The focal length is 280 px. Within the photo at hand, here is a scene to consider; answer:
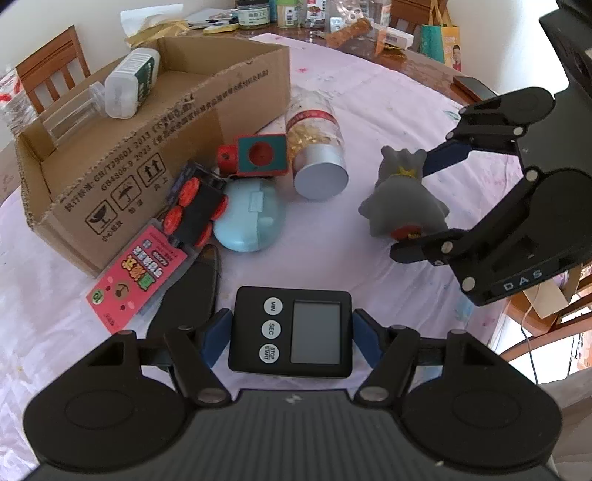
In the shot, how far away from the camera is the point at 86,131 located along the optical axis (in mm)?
256

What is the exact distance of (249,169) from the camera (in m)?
0.18

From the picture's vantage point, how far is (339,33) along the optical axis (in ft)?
1.18

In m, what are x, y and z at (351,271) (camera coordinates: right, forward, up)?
(0.039, 0.180, -0.015)

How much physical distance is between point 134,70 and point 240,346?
0.30m

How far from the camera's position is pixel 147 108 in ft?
0.88

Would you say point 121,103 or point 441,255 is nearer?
point 441,255

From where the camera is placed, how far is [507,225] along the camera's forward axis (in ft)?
0.34

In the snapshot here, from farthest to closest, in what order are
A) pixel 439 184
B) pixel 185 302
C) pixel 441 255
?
pixel 439 184 → pixel 185 302 → pixel 441 255

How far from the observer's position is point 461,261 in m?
0.12

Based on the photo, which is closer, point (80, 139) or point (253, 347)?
point (253, 347)

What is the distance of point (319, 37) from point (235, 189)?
0.45m

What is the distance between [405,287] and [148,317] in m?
0.17

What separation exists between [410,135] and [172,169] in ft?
0.76

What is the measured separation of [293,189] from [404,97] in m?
0.23

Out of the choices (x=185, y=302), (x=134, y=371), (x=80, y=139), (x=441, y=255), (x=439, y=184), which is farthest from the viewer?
(x=80, y=139)

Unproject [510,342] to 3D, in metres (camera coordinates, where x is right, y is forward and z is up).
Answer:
(0.772, 0.710, -0.333)

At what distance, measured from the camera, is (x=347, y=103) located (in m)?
0.28

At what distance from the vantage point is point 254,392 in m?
0.06

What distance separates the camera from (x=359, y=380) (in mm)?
142

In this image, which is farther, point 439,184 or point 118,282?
point 439,184

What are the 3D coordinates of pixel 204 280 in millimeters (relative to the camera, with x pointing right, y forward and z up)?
(-55, 164, -19)

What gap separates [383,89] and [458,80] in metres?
0.17
